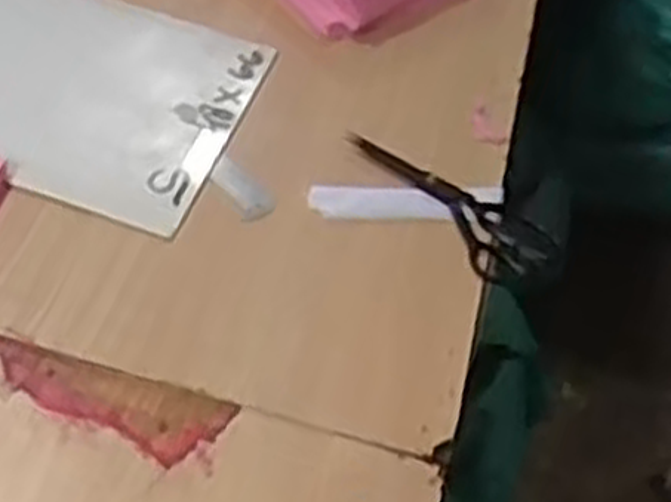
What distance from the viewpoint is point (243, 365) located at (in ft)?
2.603

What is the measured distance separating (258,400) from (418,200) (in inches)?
9.49

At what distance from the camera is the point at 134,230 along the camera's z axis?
87.4 cm

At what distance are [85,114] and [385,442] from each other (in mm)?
412

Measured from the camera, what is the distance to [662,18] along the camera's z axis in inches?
63.96

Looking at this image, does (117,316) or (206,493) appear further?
(117,316)

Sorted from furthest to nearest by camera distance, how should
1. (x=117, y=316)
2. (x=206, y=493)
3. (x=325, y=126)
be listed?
(x=325, y=126)
(x=117, y=316)
(x=206, y=493)

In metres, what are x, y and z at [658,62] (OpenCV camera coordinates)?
(0.486, -0.283, 1.657)

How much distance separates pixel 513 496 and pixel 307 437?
3.062 feet

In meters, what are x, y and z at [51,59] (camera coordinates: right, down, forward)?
(-0.260, -0.174, 0.993)

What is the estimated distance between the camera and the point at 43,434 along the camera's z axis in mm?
738

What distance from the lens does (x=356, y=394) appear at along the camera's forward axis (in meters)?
0.799

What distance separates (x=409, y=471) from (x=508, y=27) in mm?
517

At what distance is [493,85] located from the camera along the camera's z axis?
3.551 feet

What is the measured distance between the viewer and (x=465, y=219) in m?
0.924

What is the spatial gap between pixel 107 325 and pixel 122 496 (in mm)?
145

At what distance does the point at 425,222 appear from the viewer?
0.919 m

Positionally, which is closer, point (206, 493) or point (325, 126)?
point (206, 493)

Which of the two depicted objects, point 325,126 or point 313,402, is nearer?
point 313,402

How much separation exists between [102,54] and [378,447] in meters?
0.460

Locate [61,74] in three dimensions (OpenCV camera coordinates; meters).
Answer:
(-0.249, -0.160, 0.989)

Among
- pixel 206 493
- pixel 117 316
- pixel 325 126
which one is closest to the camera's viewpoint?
pixel 206 493

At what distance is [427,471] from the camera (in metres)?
0.769
